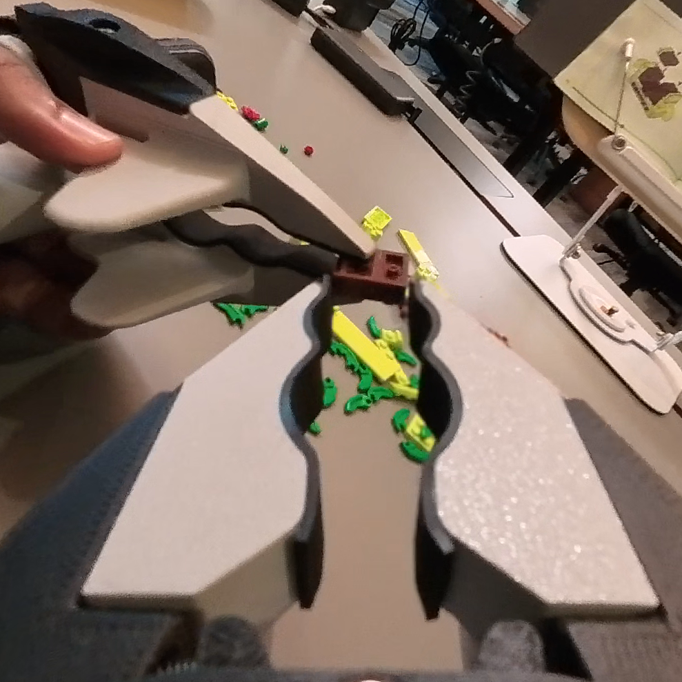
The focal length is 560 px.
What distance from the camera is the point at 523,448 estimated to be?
0.082 meters

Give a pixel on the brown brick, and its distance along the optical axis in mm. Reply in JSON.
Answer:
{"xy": [374, 270], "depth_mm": 146}

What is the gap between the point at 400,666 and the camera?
7.97 inches

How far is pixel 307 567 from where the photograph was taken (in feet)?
0.241

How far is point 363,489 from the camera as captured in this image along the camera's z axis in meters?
0.248

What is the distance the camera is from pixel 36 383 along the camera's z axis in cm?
20.1

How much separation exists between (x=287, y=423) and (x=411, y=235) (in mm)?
372

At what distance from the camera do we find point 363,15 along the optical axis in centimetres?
77.7

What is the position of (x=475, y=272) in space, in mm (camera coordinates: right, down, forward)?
(119, -60, 474)

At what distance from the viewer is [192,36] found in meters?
0.472

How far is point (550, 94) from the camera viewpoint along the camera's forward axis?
201.2cm

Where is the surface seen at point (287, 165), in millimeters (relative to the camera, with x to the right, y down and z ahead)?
(-14, -48, 152)

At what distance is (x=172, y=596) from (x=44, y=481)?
0.452ft
